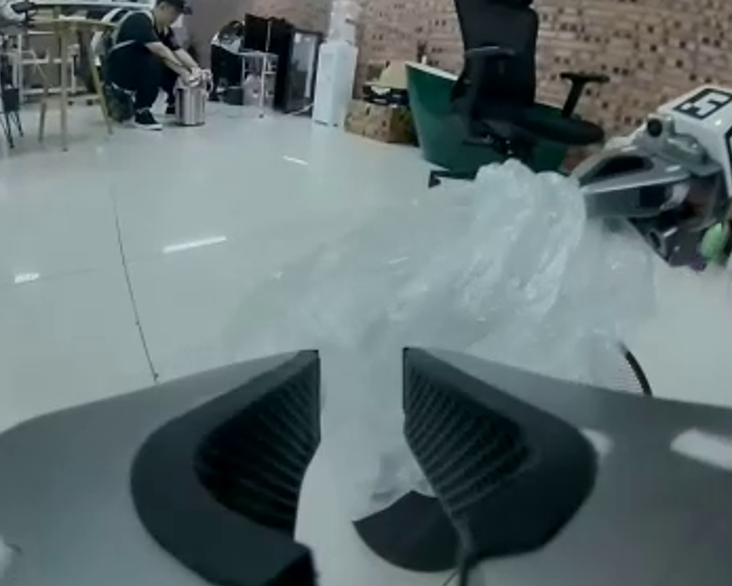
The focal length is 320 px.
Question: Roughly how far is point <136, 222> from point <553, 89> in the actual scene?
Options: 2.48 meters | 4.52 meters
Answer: 2.48 meters

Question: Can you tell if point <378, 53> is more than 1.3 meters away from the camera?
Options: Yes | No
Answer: Yes

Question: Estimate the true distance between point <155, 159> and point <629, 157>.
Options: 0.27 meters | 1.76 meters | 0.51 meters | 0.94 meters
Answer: 1.76 meters

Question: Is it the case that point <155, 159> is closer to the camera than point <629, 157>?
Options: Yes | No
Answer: No

